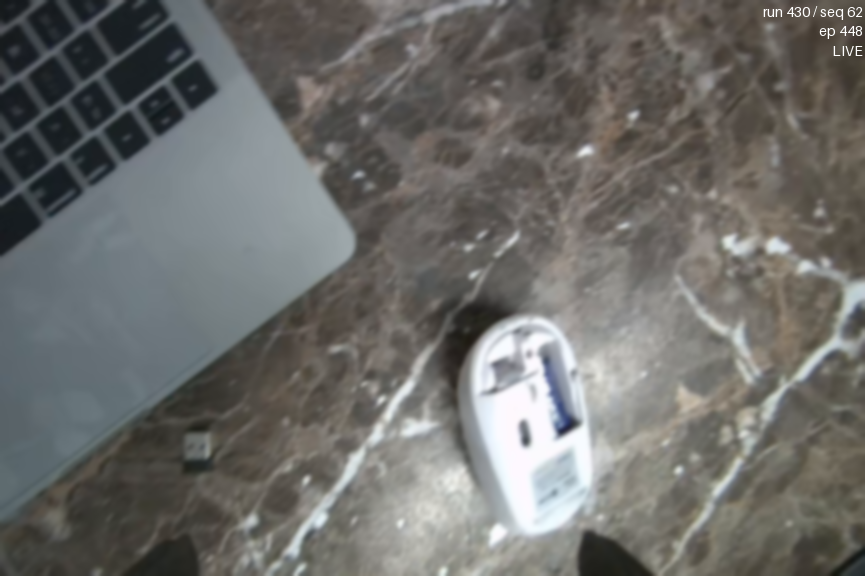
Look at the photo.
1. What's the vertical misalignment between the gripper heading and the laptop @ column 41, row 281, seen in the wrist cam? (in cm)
up by 2.4
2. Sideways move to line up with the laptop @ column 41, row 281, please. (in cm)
left by 15.8
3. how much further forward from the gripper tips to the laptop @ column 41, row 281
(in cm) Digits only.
11.2
